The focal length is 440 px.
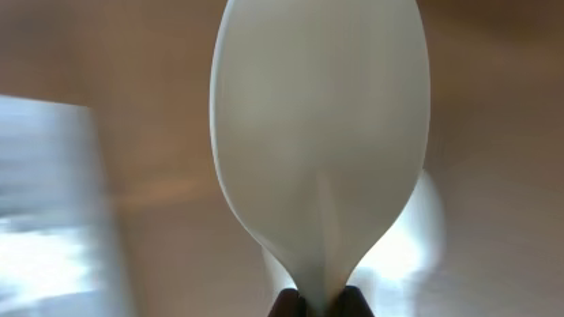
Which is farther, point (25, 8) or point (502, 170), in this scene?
point (25, 8)

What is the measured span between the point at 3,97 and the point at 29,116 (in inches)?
1.14

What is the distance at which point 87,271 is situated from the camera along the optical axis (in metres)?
0.31

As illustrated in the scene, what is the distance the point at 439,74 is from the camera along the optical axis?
0.21 metres

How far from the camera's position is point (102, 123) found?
0.966 ft

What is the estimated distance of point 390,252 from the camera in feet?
0.74

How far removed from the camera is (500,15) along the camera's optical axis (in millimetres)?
199

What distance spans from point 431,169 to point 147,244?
7.18 inches

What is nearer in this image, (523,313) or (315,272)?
(315,272)

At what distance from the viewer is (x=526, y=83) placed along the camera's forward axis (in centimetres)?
19.6

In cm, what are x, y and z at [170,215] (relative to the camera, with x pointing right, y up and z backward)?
(-6.8, -3.6, -28.0)

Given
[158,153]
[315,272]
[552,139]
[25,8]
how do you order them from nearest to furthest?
[315,272] → [552,139] → [158,153] → [25,8]

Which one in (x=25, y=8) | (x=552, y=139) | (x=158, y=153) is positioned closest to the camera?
(x=552, y=139)

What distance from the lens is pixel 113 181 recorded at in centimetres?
29.5

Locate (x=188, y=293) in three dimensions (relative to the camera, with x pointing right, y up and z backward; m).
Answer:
(-0.058, -0.084, -0.279)

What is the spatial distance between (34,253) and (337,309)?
304 millimetres

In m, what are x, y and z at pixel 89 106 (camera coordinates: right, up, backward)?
(-0.125, 0.034, -0.298)

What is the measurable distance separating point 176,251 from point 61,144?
110 mm

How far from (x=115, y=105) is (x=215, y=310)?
0.473 feet

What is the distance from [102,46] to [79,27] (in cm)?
2.3

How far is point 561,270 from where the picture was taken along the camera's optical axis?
7.72 inches

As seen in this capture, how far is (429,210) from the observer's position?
0.714ft

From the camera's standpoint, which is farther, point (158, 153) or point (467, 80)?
point (158, 153)
